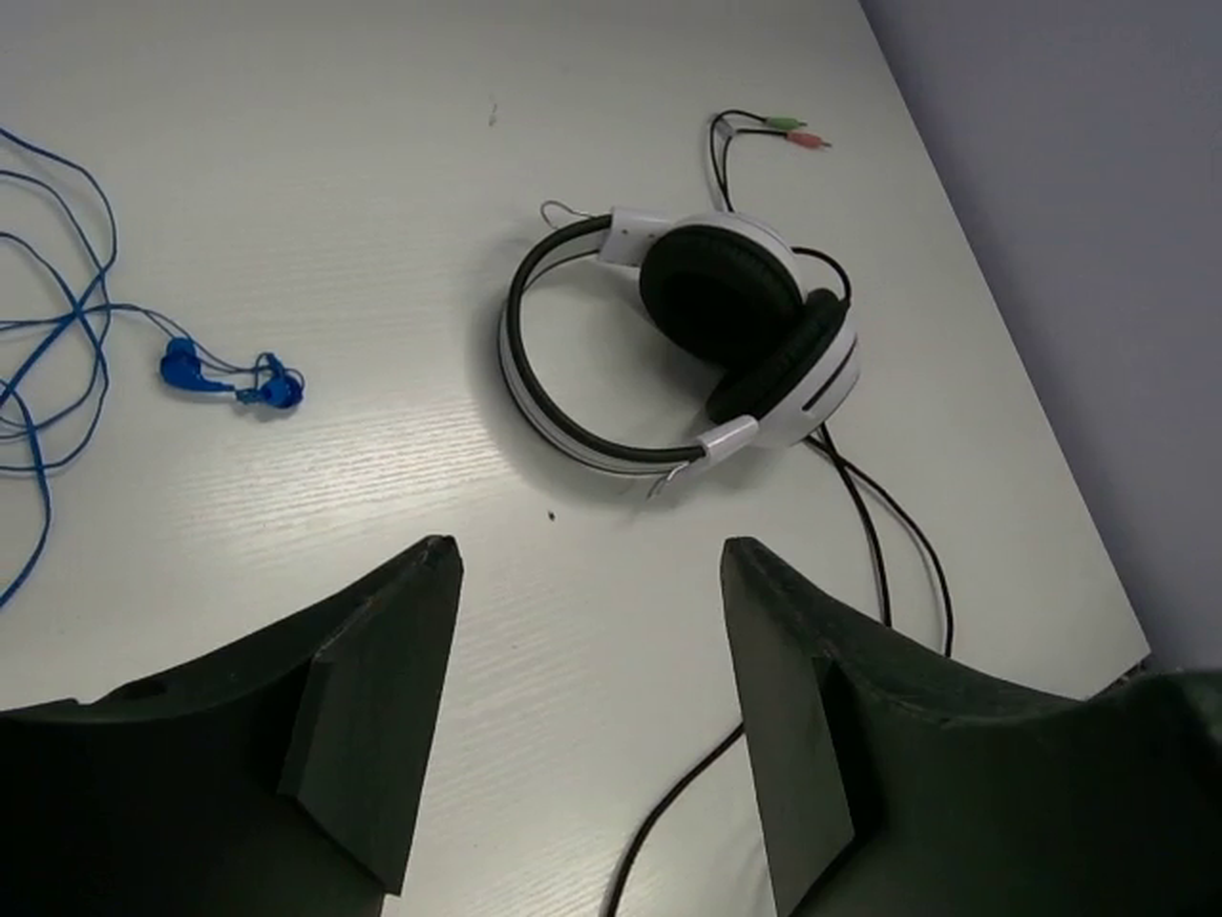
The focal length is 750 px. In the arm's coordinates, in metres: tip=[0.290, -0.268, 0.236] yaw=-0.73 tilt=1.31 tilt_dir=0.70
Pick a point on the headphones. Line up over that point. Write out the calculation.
Headphones: at (722, 291)
Spot straight below the gripper: (370, 675)
Error right in the image ≈ 0.161 m
Error up in the image ≈ 0.215 m
Image right, in the arm's axes = (cos(yaw), sin(yaw)) = (cos(-0.73), sin(-0.73)) = (0.745, -0.667)
Image up, in the arm's axes = (-sin(yaw), cos(yaw)) = (0.667, 0.745)
Move = error right · image right + error up · image up = 0.161 · (0.745, -0.667) + 0.215 · (0.667, 0.745) = (0.263, 0.053) m
Goal = tip + move = (0.290, -0.268) + (0.263, 0.053) = (0.553, -0.215) m
Length of the move = √(0.263² + 0.053²) = 0.268 m
Lined up to begin with (within 0.02 m)? 0.268 ≥ 0.02, so no
